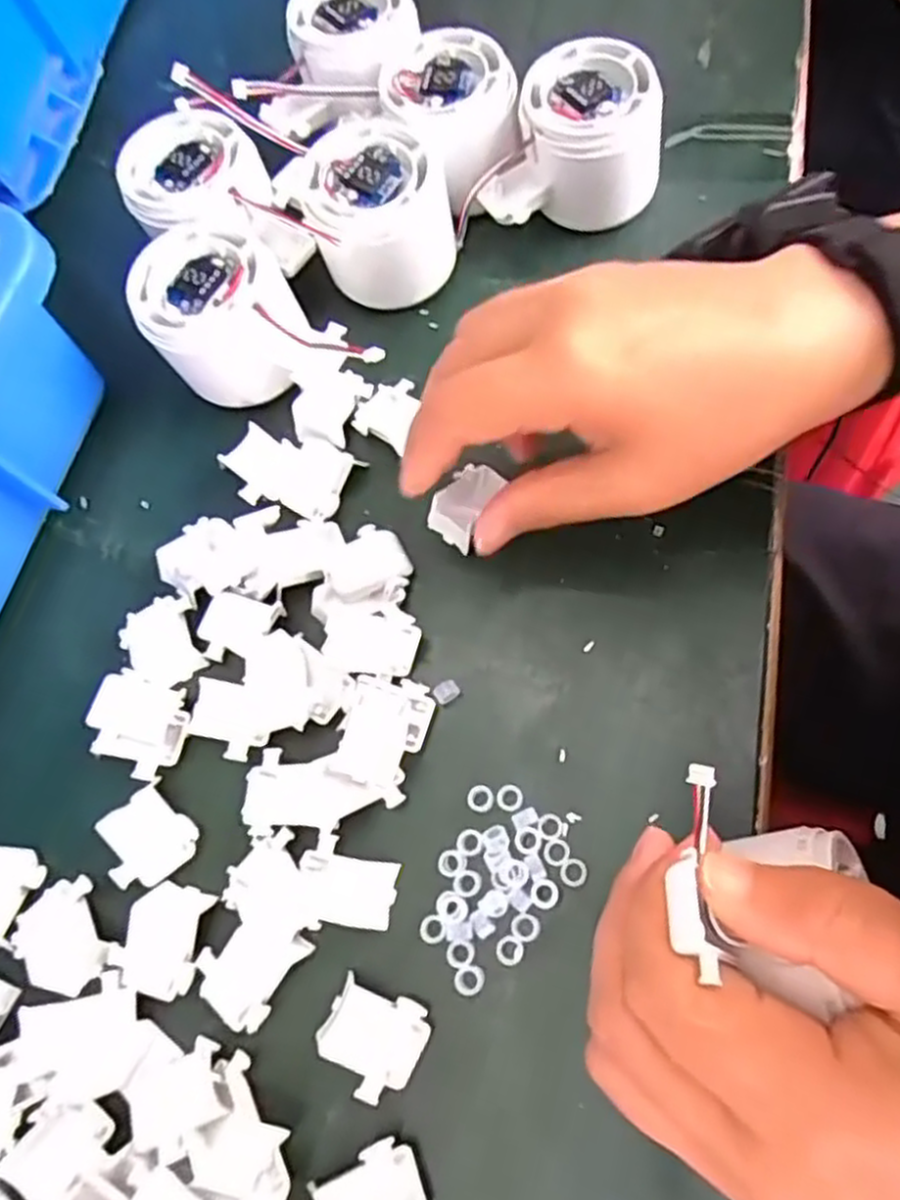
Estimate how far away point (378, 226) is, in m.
0.303
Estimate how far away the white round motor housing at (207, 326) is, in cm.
31.6
